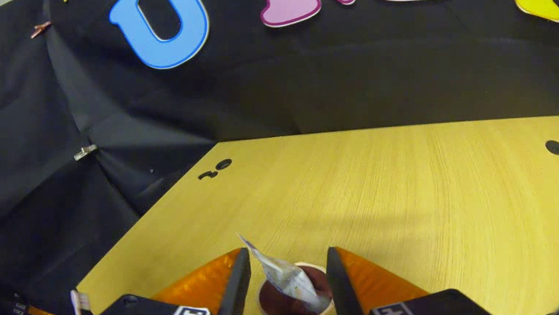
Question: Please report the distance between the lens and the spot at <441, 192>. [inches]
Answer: Looks like 11.8 in.

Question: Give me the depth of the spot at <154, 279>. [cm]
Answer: The spot at <154, 279> sits about 34.2 cm away.

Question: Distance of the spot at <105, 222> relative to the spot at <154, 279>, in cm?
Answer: Looks like 63.7 cm.

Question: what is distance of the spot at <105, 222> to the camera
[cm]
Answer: The spot at <105, 222> sits about 74.4 cm away.

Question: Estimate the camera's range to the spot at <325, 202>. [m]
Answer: 0.396 m from the camera.

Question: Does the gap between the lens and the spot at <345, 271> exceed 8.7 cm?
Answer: Yes

